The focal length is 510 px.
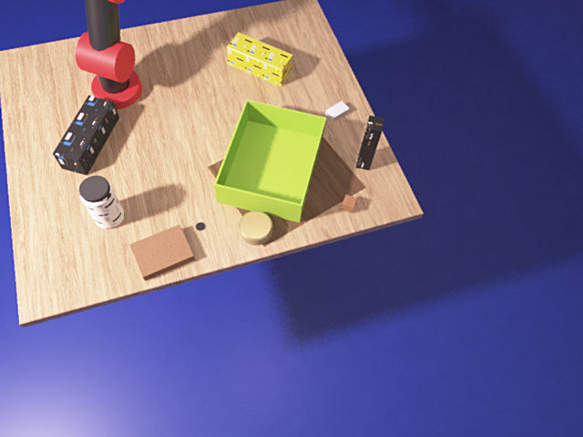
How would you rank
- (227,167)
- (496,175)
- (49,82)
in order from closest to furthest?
(227,167), (49,82), (496,175)

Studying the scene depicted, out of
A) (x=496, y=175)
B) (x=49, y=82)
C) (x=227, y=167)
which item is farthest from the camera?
(x=496, y=175)

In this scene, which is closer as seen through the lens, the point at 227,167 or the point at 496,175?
the point at 227,167

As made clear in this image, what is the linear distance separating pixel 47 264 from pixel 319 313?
3.781ft

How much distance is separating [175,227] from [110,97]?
461mm

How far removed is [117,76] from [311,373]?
1.289 m

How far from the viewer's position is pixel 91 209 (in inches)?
47.83

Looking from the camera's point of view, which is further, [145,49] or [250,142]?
[145,49]

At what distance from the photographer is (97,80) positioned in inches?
58.54

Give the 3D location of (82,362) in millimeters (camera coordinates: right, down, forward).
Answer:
(-805, 556, 1978)

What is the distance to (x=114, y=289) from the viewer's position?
123.1 cm

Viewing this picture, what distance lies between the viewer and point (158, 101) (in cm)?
150.6

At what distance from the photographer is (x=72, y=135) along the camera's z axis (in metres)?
1.347

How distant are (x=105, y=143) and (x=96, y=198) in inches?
11.95

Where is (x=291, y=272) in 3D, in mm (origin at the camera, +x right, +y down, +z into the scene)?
(2, 232, 2196)

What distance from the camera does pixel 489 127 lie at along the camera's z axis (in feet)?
8.609

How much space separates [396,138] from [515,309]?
0.969m

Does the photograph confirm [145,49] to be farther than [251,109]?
Yes

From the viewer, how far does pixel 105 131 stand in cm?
140.9

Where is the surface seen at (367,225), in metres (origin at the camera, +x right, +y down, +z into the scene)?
(0.199, 0.018, 1.347)

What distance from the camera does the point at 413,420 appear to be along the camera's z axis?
193.9 centimetres

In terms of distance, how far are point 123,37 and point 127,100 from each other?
0.284 meters

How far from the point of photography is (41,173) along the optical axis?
4.501 feet
